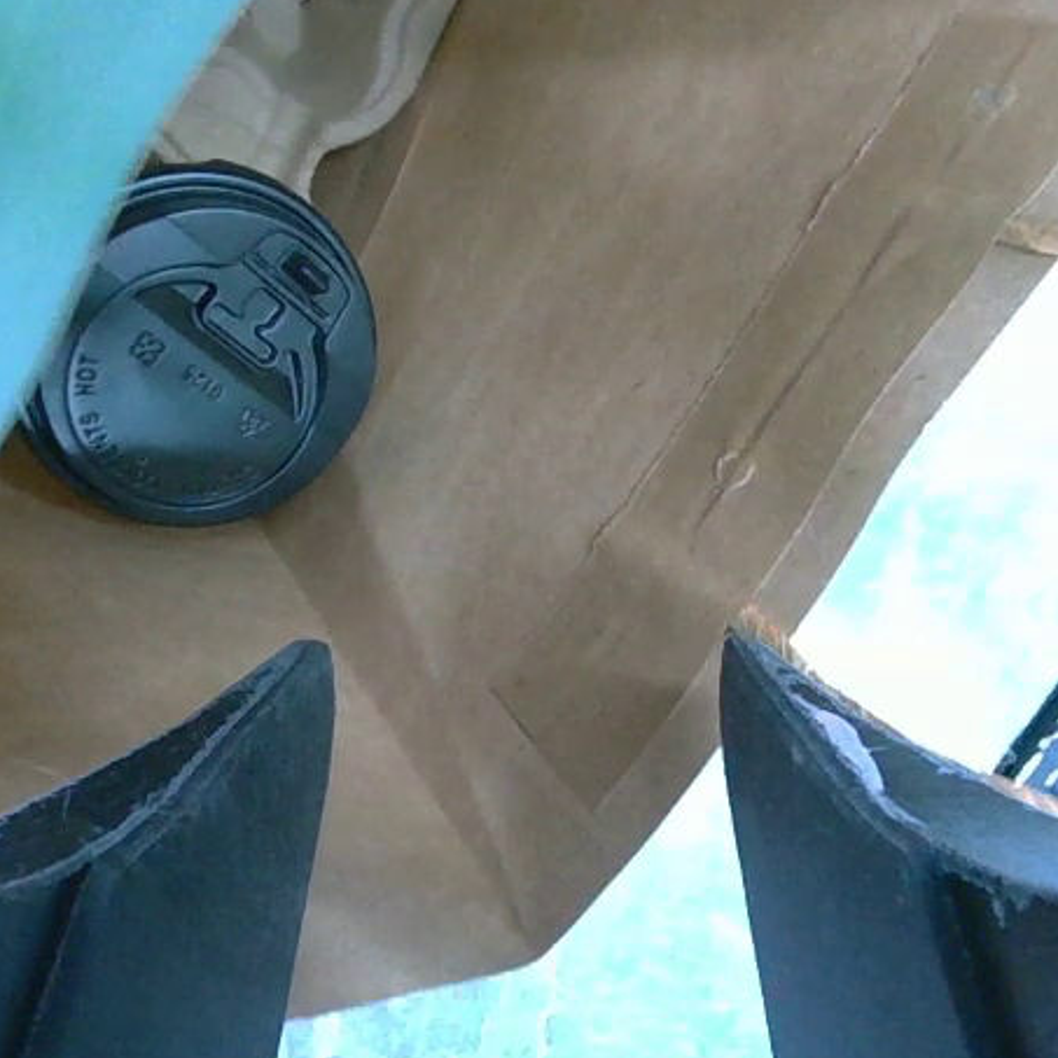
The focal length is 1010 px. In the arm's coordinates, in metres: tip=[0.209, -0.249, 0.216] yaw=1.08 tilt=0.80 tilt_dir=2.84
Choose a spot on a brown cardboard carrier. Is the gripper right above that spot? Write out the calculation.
Brown cardboard carrier: pixel (680, 199)
Spot straight below the gripper: (571, 604)
Error right in the image ≈ 0.020 m
Error up in the image ≈ 0.082 m
Image right, in the arm's axes = (cos(yaw), sin(yaw)) = (cos(1.08), sin(1.08)) = (0.471, 0.882)
Image up, in the arm's axes = (-sin(yaw), cos(yaw)) = (-0.882, 0.471)
Move = error right × image right + error up × image up = 0.020 × (0.471, 0.882) + 0.082 × (-0.882, 0.471) = (-0.063, 0.056) m
New position = tip + move = (0.209, -0.249) + (-0.063, 0.056) = (0.146, -0.193) m
Distance to move = √((-0.063)² + 0.056²) = 0.084 m
Lined up (within 0.02 m)? 0.084 ≥ 0.02, so no
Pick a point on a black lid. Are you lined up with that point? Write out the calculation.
Black lid: pixel (199, 402)
Spot straight below the gripper: (571, 604)
Error right in the image ≈ -0.098 m
Error up in the image ≈ 0.041 m
Image right, in the arm's axes = (cos(yaw), sin(yaw)) = (cos(1.08), sin(1.08)) = (0.471, 0.882)
Image up, in the arm's axes = (-sin(yaw), cos(yaw)) = (-0.882, 0.471)
Move = error right × image right + error up × image up = -0.098 × (0.471, 0.882) + 0.041 × (-0.882, 0.471) = (-0.082, -0.067) m
New position = tip + move = (0.209, -0.249) + (-0.082, -0.067) = (0.127, -0.316) m
Distance to move = √((-0.082)² + (-0.067)²) = 0.106 m
Lined up (within 0.02 m)? 0.106 ≥ 0.02, so no
